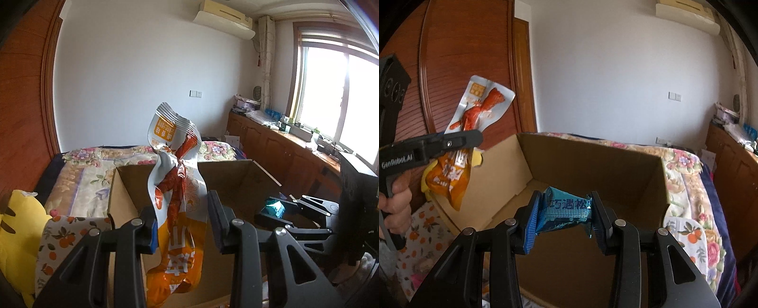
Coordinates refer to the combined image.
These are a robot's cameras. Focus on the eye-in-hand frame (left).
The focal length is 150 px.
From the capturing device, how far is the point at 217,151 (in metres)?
1.227

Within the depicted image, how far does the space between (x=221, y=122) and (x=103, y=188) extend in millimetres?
1899

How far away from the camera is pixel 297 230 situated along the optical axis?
0.106 m

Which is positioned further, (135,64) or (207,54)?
(207,54)

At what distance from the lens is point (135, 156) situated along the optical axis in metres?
1.012

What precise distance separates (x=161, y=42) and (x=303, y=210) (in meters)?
1.951

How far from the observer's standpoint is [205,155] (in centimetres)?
116.8

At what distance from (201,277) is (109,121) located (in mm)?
1879

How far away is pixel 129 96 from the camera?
1559mm

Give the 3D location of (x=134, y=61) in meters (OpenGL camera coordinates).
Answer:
(-0.644, 1.138, -1.358)

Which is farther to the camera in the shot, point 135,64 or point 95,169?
point 135,64

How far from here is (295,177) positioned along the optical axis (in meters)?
1.147

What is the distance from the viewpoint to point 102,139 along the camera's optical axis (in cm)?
168.7

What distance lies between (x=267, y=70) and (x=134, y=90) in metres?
1.787

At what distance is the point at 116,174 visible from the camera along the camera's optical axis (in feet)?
0.728

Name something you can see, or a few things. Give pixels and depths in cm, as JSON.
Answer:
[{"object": "orange chicken-foot pouch", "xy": [176, 201], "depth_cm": 10.4}]

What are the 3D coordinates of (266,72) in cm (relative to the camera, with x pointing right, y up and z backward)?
(107.8, 116.5, -153.3)

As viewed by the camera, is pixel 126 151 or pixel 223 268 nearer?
pixel 223 268
